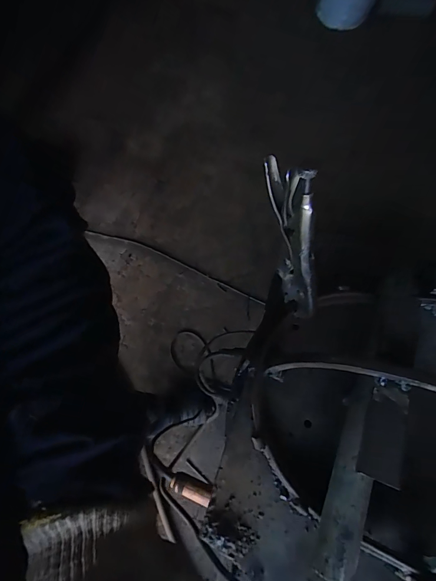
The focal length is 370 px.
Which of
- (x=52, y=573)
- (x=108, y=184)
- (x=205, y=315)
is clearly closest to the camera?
(x=52, y=573)

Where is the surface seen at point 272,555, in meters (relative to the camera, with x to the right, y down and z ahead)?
(0.046, 0.224, 0.308)

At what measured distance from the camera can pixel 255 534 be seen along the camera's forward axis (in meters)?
0.31

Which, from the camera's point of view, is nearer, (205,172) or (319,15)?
(205,172)

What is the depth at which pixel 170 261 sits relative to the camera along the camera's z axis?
1.35 meters

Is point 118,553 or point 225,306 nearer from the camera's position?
point 118,553

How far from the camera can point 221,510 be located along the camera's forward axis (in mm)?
316

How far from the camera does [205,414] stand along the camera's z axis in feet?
3.58

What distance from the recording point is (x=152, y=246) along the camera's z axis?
1401mm

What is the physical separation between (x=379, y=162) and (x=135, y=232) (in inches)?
41.35

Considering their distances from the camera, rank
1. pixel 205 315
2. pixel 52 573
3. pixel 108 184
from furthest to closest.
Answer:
1. pixel 108 184
2. pixel 205 315
3. pixel 52 573

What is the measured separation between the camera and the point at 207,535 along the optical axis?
0.31 m

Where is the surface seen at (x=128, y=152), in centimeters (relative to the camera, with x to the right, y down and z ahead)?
(-39.0, -60.0, 158.5)

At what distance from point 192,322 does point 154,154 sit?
75.2 cm

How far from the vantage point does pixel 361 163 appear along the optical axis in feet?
5.08

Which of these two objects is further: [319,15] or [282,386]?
[319,15]

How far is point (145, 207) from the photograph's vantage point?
1.46 meters

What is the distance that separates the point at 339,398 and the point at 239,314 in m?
0.92

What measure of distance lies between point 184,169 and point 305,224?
135.7 cm

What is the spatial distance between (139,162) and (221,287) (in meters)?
0.69

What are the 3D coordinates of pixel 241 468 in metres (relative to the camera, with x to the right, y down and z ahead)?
(0.021, 0.162, 0.333)

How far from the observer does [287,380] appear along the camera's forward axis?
366 millimetres

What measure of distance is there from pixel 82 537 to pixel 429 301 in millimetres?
379
